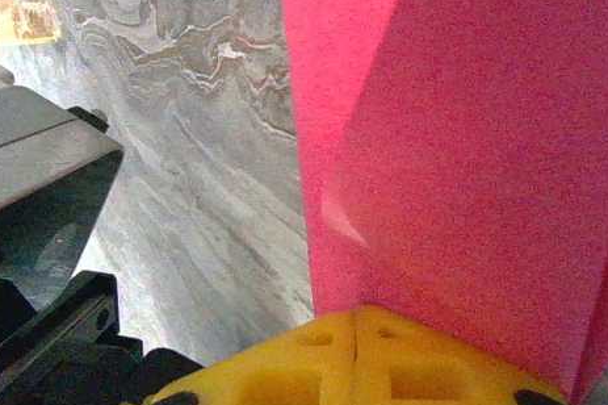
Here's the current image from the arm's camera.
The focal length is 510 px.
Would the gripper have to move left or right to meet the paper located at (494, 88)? right
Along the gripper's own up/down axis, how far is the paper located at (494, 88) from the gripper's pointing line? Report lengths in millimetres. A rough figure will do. 53 mm up
